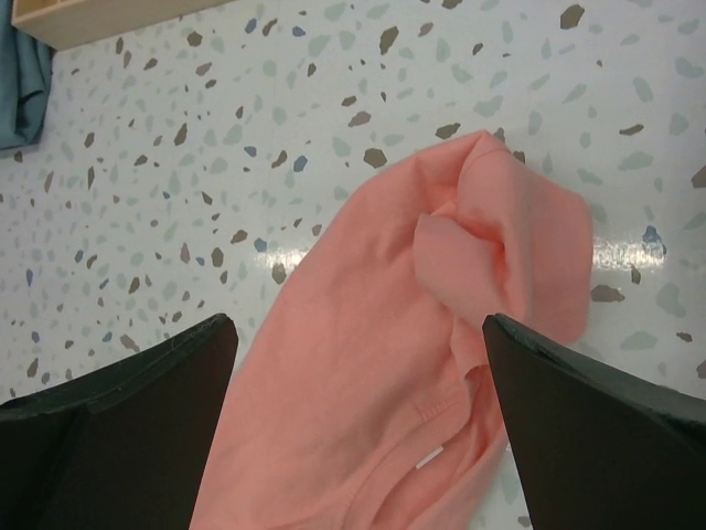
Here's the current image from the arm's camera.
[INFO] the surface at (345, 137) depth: 0.371 meters.
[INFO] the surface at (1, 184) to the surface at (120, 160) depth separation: 0.079 meters.
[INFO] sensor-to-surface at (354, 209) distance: 0.339 meters.
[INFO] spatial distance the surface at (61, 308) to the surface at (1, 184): 0.205 meters.
